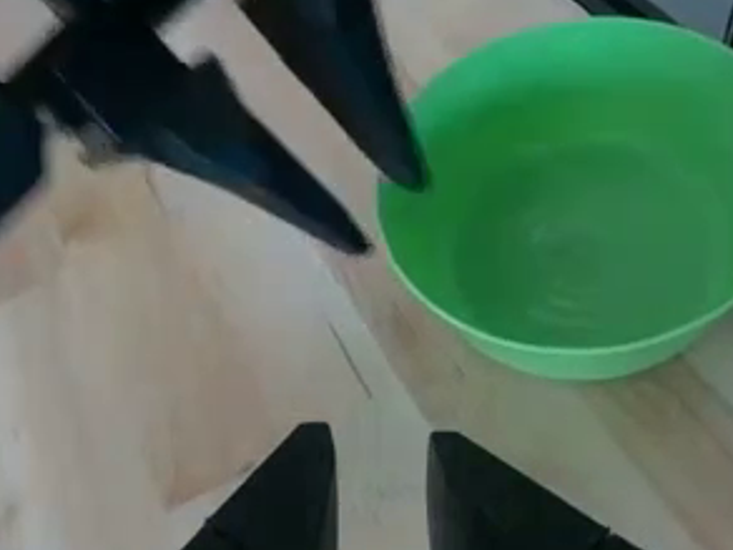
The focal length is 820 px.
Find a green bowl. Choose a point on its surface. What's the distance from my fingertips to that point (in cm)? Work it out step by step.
Where the fingertips would meet: pixel (388, 463), depth ≈ 11.0 cm
Green bowl: pixel (598, 224), depth ≈ 27.0 cm
Ahead = object depth - fingertip depth = 27.0 - 11.0 = 16.0 cm
Right of the fingertips ≈ 8.5 cm
Down from the fingertips ≈ -5.1 cm
Distance = sqrt(ahead^2 + right^2 + down^2) = sqrt(16.0^2 + 8.5^2 + (-5.1)^2) = 18.8 cm
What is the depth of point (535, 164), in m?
0.287
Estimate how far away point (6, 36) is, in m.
0.427
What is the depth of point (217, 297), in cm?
30.6
